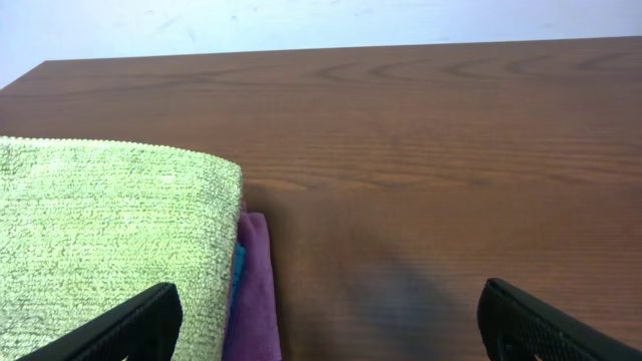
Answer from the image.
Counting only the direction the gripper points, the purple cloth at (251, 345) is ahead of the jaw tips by 63 millimetres.
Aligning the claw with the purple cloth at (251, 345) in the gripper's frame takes 44 millimetres to the left and 105 millimetres down.
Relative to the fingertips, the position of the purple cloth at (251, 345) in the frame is lower.
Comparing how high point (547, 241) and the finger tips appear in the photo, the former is higher.
